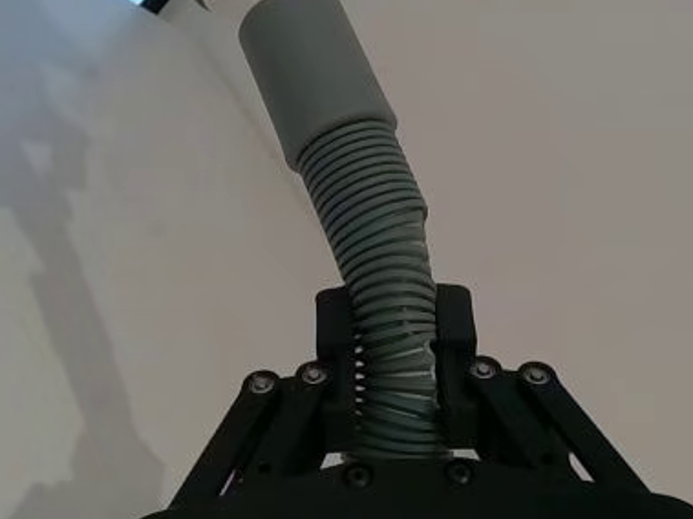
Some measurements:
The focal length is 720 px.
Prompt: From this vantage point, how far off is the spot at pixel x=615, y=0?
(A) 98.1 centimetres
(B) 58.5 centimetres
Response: B

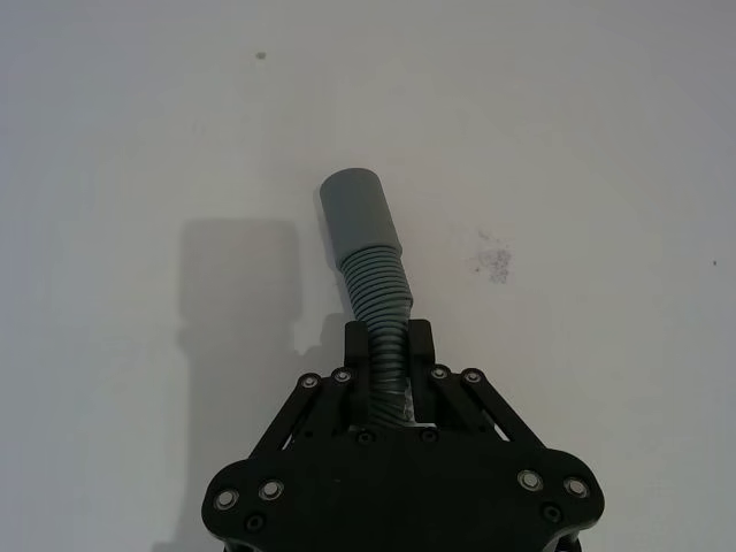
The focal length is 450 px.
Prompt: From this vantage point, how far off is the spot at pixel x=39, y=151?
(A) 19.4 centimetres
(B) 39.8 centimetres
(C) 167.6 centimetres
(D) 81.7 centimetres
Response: A

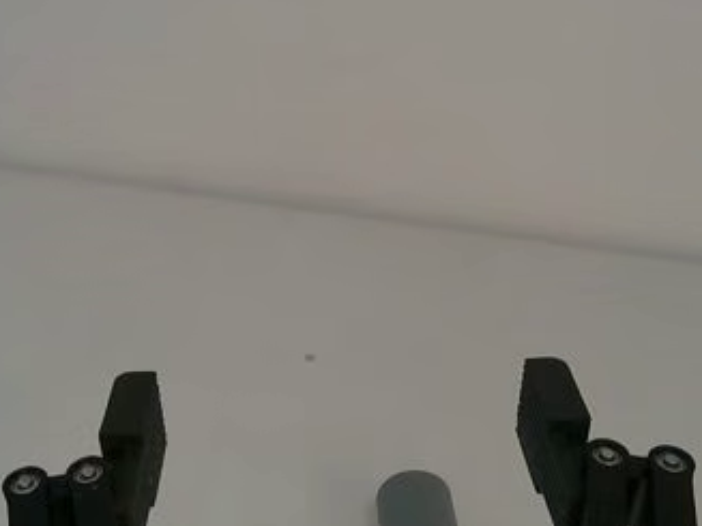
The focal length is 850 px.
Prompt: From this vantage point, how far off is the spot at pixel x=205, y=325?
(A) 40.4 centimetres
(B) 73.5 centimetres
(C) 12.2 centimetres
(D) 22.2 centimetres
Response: A

